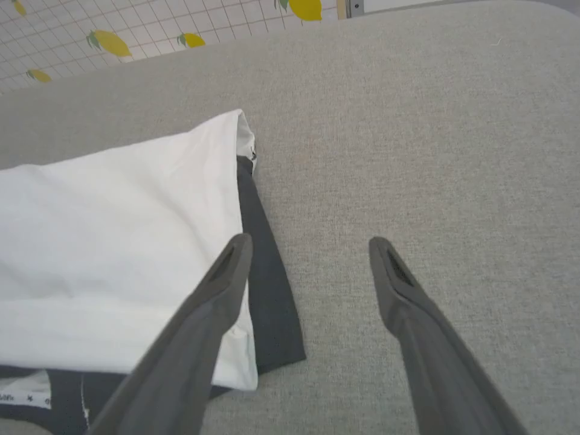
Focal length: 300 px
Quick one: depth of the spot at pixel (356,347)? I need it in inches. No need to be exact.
6 in
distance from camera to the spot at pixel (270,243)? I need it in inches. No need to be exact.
8 in
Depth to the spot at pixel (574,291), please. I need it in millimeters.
152 mm
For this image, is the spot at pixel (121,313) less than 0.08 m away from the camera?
No
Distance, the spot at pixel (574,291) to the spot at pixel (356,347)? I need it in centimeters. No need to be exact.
12 cm
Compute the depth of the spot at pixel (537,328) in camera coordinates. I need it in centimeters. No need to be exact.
15 cm
